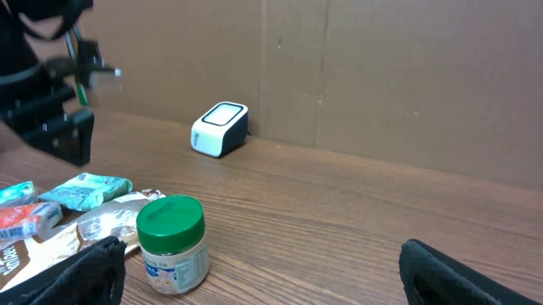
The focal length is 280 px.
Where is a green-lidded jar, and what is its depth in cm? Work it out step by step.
Position in the image: (170, 221)
Endpoints: (142, 249), (205, 240)
Apparent size = √((205 - 142)² + (249 - 240)²) = 64 px
Physical size ≈ 5.9 cm
Depth = focal length · physical size / apparent size = 280 · 5.9 / 64 = 25.8 cm
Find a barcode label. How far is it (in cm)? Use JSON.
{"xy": [12, 233], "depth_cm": 33.7}
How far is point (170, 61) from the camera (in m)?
0.751
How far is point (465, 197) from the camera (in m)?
0.466
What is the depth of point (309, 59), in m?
0.585
